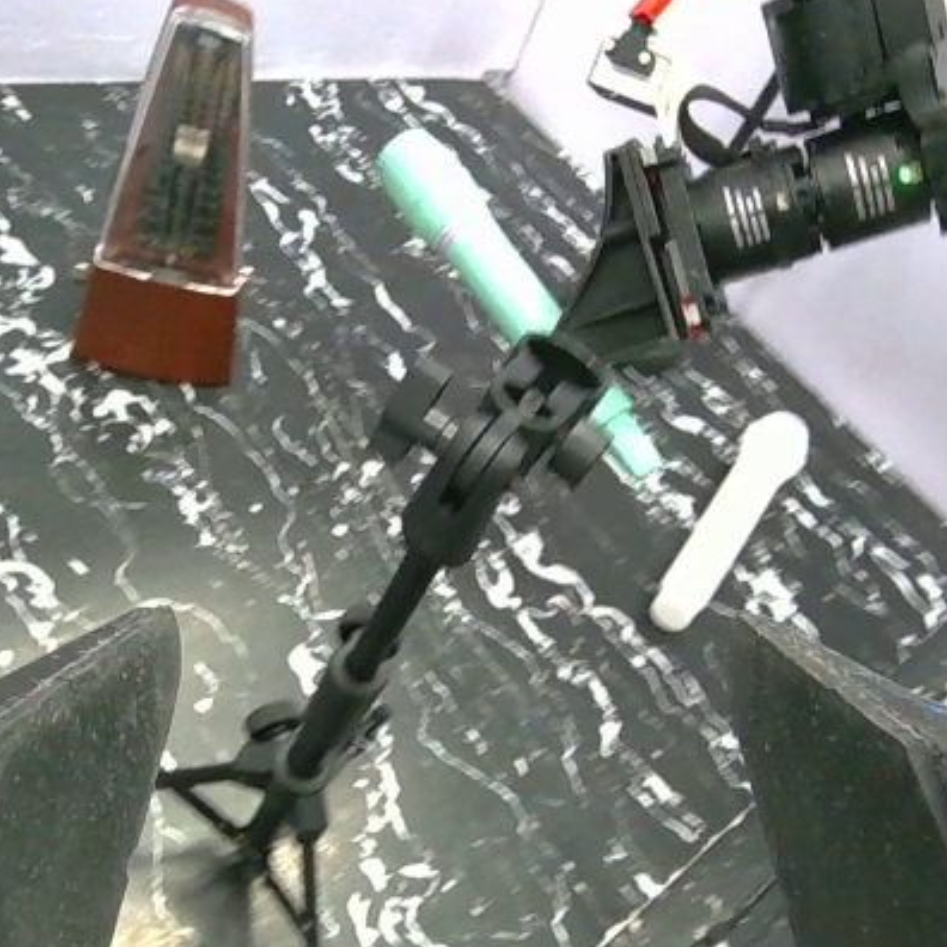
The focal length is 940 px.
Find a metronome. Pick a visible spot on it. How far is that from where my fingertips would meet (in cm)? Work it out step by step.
Where the fingertips would meet: pixel (451, 634), depth ~ 14.9 cm
Metronome: pixel (163, 278), depth ~ 51.7 cm
Ahead = object depth - fingertip depth = 51.7 - 14.9 = 36.8 cm
Right of the fingertips ~ -16.4 cm
Down from the fingertips ~ -15.2 cm
Straight-line distance = sqrt(ahead**2 + right**2 + down**2) = sqrt(36.8**2 + (-16.4)**2 + (-15.2)**2) = 43.1 cm
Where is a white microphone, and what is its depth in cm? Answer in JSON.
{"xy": [776, 445], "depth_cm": 68.7}
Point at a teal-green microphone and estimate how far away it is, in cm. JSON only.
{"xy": [429, 187], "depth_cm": 51.4}
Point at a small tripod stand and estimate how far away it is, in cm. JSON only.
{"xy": [532, 422], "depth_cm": 23.0}
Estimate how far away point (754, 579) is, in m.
0.649
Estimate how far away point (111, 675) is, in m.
0.122
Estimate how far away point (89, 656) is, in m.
0.117
